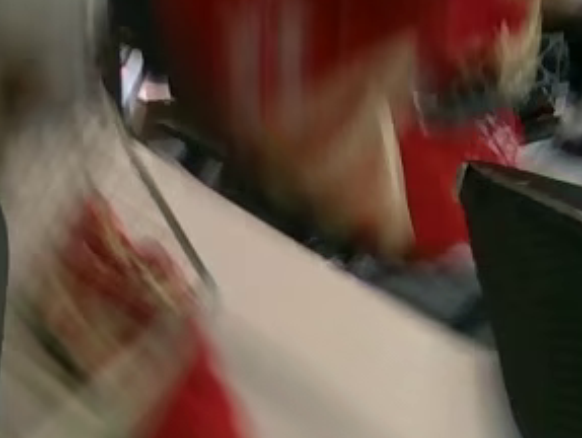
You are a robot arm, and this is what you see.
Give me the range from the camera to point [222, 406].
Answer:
~386 millimetres
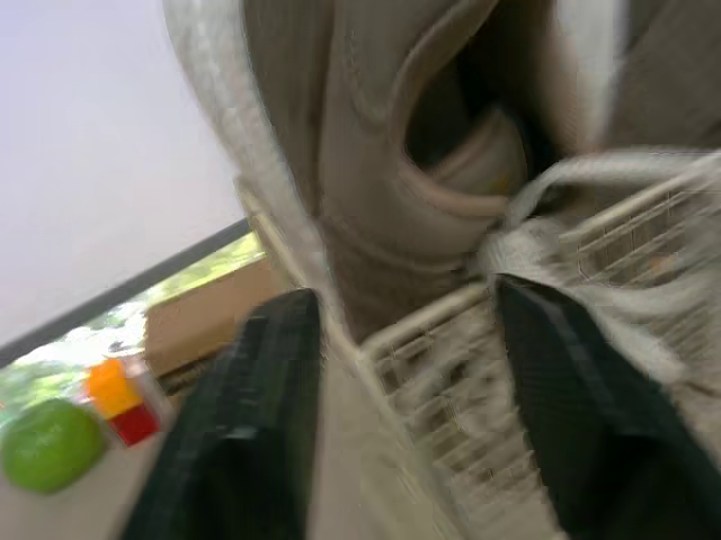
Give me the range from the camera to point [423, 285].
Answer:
~132 millimetres
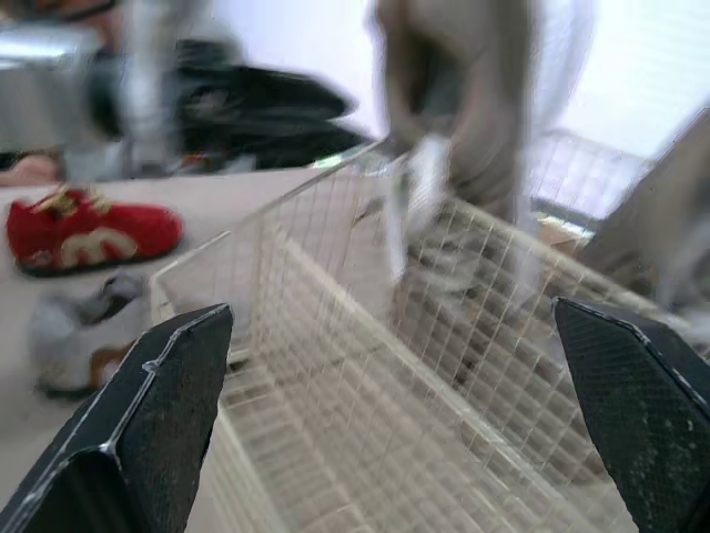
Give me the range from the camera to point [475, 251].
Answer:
~239 millimetres
